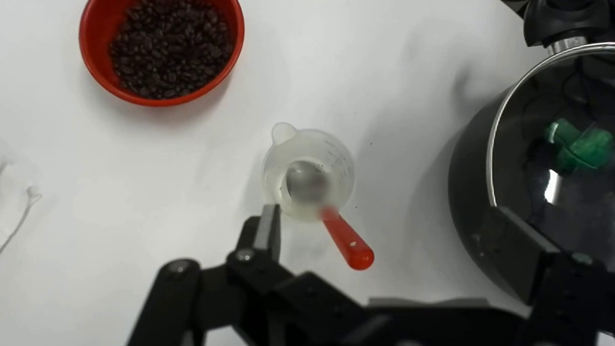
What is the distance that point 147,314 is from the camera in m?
0.088

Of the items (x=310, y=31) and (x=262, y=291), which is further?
(x=310, y=31)

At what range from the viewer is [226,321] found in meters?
0.113

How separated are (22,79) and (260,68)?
10.40 inches

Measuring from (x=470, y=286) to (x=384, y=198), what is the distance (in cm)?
12.9

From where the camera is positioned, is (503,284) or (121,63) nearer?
(503,284)

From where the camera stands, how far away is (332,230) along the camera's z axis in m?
0.279

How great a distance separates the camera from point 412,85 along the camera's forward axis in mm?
428

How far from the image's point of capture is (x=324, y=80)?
0.426 m

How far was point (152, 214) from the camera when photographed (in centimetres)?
39.1

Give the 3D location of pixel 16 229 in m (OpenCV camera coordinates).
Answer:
(-0.296, 0.057, 0.376)

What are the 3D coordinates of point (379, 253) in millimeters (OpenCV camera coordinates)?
(77, 86, 391)

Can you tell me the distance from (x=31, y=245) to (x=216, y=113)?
0.233 meters

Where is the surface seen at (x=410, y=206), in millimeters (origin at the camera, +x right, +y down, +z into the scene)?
(113, 37, 402)

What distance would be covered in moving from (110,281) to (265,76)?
0.274m

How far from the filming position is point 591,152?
38.1 centimetres

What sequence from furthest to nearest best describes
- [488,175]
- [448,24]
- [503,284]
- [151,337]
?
[448,24] → [503,284] → [488,175] → [151,337]

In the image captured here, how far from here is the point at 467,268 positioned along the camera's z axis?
392 millimetres

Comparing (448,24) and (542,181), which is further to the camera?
(448,24)

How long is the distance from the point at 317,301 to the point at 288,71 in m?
0.371

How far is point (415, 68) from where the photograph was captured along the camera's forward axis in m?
0.432

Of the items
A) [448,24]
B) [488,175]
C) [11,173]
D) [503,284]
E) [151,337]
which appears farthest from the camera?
[448,24]

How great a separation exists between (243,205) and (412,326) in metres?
0.324
